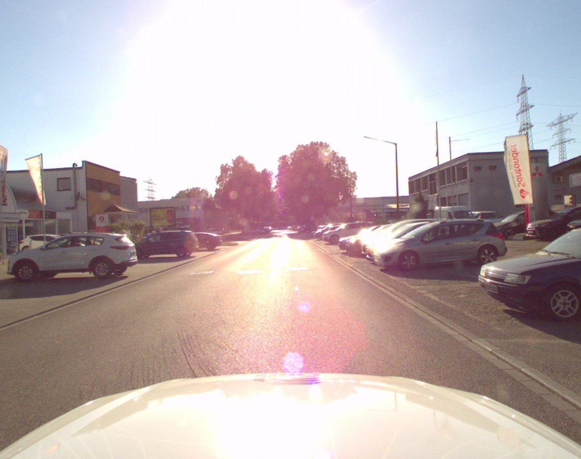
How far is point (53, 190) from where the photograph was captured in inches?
1572

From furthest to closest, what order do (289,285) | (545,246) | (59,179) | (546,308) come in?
(59,179) → (289,285) → (545,246) → (546,308)

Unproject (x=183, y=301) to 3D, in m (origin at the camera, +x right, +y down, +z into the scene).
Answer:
(-2.35, 1.54, 8.74)

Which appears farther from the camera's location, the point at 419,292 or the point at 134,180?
the point at 134,180

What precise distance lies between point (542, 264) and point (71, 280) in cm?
1451

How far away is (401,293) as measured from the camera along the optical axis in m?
8.89

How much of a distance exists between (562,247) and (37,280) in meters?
16.1

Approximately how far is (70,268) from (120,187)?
150ft

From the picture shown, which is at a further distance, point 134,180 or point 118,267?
point 134,180

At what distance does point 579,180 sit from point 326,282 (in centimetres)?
2054

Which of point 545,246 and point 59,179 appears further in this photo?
point 59,179

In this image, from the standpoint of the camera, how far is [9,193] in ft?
79.5

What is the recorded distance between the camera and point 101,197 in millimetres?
43125

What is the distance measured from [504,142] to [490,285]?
1990 cm

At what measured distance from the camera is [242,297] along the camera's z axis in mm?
8832

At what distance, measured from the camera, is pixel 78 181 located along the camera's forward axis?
39.9 m

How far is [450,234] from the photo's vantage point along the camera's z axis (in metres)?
13.0

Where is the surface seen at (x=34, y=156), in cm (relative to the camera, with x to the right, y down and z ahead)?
(-1581, -445, 2434)

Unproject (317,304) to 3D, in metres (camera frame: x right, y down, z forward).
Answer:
(0.51, 1.42, 7.74)

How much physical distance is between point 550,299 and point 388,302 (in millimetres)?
2800

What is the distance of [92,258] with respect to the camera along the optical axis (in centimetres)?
1425

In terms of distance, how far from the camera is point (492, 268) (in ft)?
22.1

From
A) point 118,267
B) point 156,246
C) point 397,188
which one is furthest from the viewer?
point 397,188
